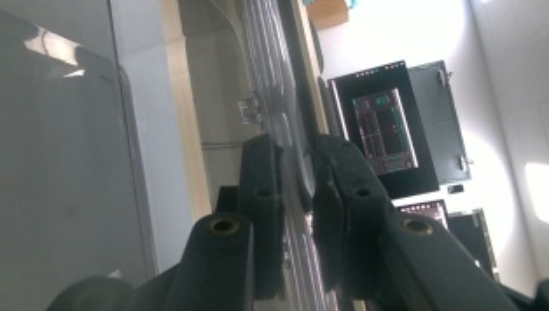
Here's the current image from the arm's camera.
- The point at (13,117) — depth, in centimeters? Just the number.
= 19.0
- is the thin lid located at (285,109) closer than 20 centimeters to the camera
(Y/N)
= Y
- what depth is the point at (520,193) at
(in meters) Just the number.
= 3.946
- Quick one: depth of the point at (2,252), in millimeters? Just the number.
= 172
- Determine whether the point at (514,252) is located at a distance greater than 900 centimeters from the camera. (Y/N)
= N
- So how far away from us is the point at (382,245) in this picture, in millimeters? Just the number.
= 75
